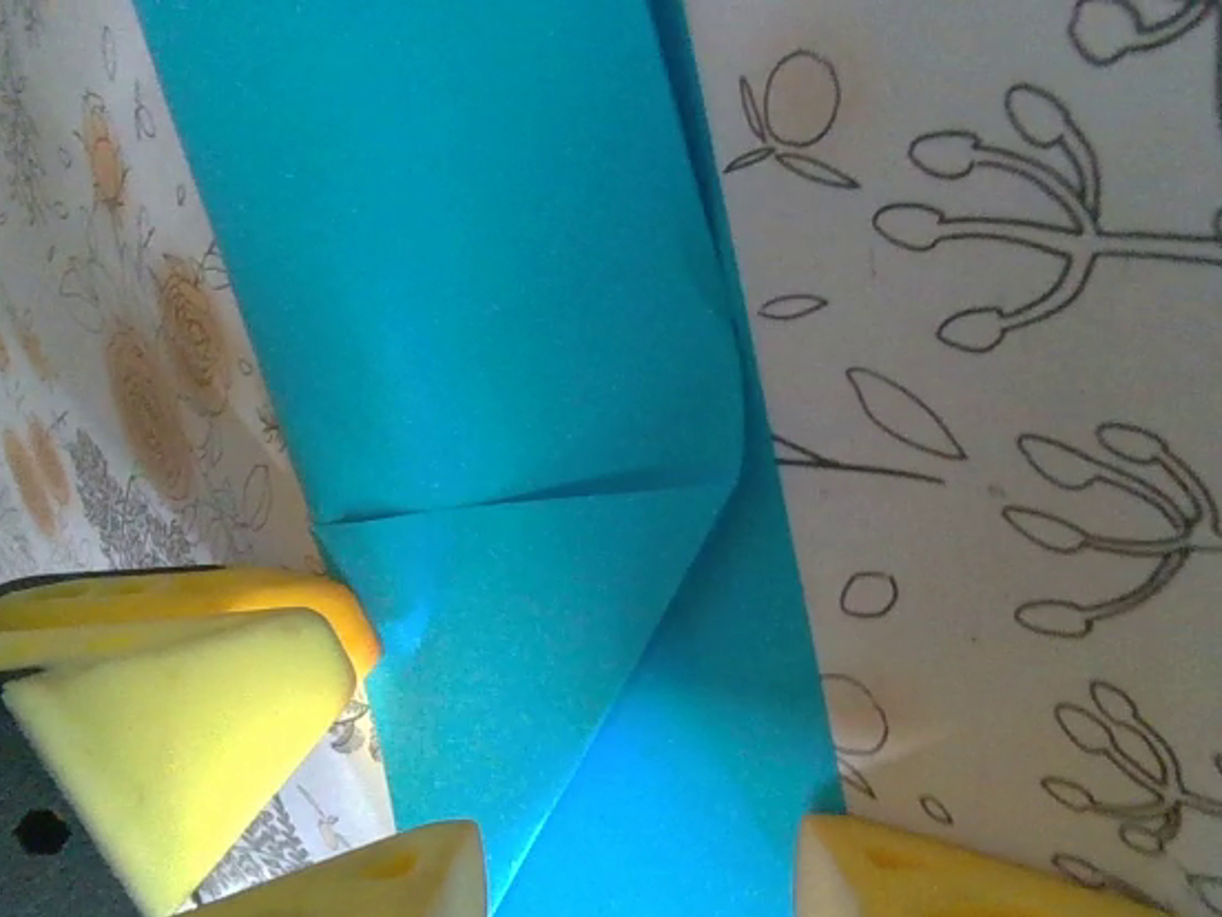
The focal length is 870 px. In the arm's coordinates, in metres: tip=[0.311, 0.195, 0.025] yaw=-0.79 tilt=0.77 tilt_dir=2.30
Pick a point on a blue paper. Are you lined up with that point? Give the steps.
Blue paper: at (454, 198)
Spot straight below the gripper: (713, 803)
Offset right in the image ≈ -0.036 m
Offset up in the image ≈ 0.067 m
Image right, in the arm's axes = (cos(yaw), sin(yaw)) = (cos(-0.79), sin(-0.79)) = (0.704, -0.710)
Image up, in the arm's axes = (-sin(yaw), cos(yaw)) = (0.710, 0.704)
Move = offset right × image right + offset up × image up = -0.036 × (0.704, -0.710) + 0.067 × (0.710, 0.704) = (0.022, 0.073) m
Goal = tip + move = (0.311, 0.195) + (0.022, 0.073) = (0.333, 0.268) m
Distance to move = √(0.022² + 0.073²) = 0.076 m
Lined up (within 0.02 m)? 0.076 ≥ 0.02, so no
